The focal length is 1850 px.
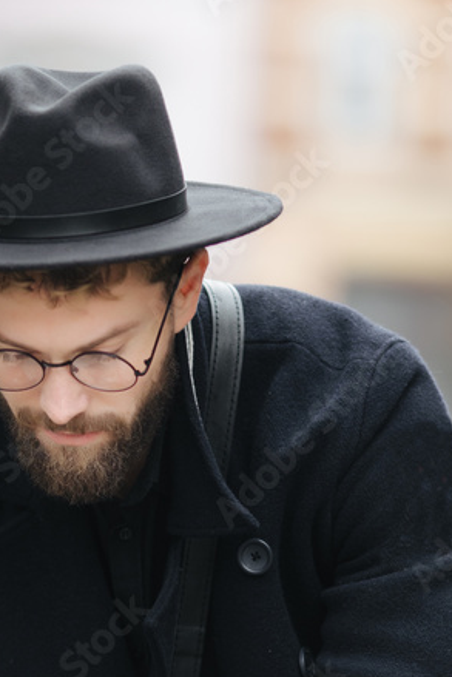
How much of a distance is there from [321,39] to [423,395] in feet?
106

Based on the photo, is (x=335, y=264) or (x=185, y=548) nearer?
(x=185, y=548)

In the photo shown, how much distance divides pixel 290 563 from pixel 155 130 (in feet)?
1.79

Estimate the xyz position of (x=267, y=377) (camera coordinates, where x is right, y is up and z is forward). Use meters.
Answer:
(0.05, -0.05, 2.30)

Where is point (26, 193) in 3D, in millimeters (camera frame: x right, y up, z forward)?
(-215, 157, 2011)

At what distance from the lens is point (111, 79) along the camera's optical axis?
2084 mm

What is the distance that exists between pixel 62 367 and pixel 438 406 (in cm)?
51

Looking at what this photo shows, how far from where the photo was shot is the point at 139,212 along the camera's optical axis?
2.04 m

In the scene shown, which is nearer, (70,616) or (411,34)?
(70,616)

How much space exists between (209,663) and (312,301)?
19.0 inches

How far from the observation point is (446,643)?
2.11m

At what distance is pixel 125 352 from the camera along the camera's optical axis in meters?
2.06

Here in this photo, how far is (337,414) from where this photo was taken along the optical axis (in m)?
2.20

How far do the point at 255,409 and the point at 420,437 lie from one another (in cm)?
21

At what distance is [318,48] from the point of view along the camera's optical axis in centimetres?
3416

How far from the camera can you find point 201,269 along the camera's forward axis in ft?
7.15

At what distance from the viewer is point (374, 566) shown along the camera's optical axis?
216 cm

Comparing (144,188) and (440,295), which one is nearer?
(144,188)

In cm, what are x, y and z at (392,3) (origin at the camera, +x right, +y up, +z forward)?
(301, 605, 3443)

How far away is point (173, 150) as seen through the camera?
84.9 inches

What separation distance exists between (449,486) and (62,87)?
65 cm
